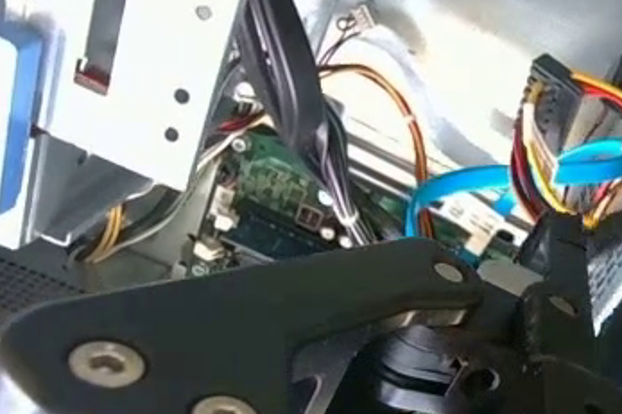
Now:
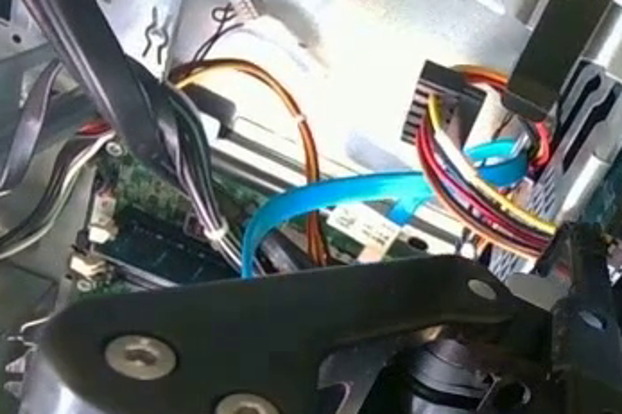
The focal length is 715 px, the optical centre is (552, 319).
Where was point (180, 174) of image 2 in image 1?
[323, 166]
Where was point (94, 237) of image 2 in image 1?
[219, 225]
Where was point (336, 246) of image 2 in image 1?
[446, 234]
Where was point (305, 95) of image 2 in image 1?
[414, 98]
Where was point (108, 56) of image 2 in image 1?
[300, 59]
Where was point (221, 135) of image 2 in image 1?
hidden
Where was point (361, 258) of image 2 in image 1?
[468, 246]
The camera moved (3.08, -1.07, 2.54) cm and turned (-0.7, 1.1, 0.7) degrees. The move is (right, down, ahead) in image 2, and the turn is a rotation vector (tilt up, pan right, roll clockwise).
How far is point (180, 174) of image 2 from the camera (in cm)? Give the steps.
Same point in image 1: (323, 166)
Lens distortion: small
With the camera's turn undone = (323, 166) rotated by (0.7, -1.1, -0.7) degrees = (305, 159)
Parallax in x = 305 - 180 = 125 px
Pixels from centre = 305 - 552 = -247 px
Depth = (focal length * move right - pixels from centre * move ahead) / parallax = (715 * 3.08 - (-247) * 2.54) / 125 = (2202.2 - (-627.38)) / 125 = 2829.58 / 125 = 22.6 cm
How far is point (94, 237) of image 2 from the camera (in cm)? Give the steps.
Same point in image 1: (219, 225)
Lens distortion: too large to triangulate
Depth by eye ~ 28.2 cm
